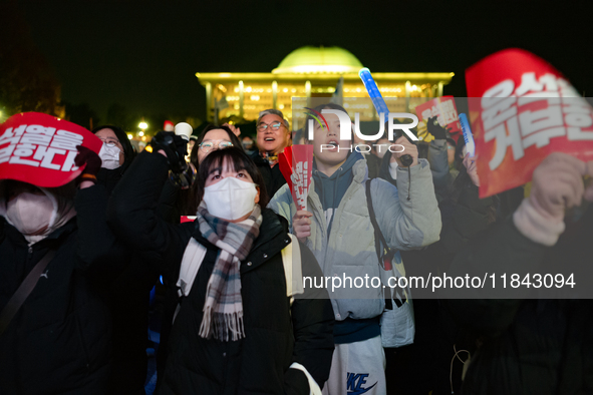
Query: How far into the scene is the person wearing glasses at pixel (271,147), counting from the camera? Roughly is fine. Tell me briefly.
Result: That's 298 cm.
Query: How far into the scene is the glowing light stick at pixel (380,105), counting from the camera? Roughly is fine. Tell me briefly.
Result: That's 215 cm.
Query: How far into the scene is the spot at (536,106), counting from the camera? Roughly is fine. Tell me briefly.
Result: That's 122 cm.
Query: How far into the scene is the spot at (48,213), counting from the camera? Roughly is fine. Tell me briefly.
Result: That's 167 cm.
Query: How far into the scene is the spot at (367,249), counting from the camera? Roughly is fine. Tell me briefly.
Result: That's 207 cm.
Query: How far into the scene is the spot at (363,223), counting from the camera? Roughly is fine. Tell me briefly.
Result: That's 210 cm.
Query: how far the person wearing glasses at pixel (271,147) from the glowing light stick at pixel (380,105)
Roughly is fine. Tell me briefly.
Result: My estimate is 97 cm.
